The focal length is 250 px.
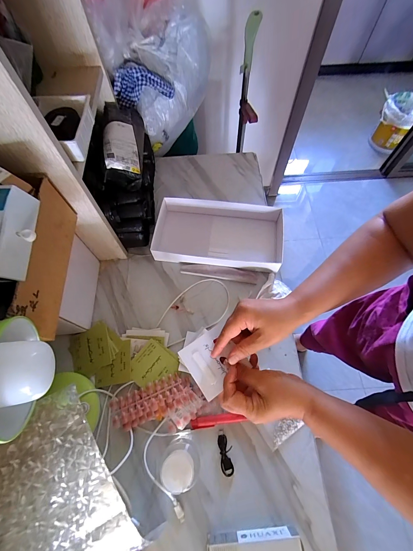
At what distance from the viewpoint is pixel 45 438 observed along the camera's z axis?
0.299 metres

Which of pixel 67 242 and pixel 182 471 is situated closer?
pixel 182 471

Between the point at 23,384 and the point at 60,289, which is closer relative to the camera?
the point at 23,384

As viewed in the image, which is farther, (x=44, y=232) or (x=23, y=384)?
(x=44, y=232)

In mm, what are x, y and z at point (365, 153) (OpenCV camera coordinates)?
(1110, -856, 1726)

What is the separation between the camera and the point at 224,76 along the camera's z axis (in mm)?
943

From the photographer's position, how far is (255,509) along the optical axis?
0.406 meters

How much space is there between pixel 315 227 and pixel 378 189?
53.6 centimetres

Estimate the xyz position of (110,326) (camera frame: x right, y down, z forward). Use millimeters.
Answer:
(-203, 108, 521)

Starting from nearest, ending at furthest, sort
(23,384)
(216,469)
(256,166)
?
(23,384) < (216,469) < (256,166)

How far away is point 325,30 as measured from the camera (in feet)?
2.997

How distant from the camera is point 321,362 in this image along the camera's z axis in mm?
1213

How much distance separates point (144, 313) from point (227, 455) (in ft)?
1.011

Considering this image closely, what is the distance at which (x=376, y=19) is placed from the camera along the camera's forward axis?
1760 millimetres

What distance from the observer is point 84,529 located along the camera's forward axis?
0.294 meters

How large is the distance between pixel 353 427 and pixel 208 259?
0.379 m

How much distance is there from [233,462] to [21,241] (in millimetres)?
469

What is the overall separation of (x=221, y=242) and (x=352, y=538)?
4.293ft

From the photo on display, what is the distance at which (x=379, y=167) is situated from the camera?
1642 mm

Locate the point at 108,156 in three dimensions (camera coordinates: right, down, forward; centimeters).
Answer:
(-19.7, -24.0, 49.6)

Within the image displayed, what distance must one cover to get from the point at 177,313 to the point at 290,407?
11.69 inches

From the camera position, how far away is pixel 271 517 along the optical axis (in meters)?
0.403

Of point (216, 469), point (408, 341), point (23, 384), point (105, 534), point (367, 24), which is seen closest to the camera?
point (23, 384)
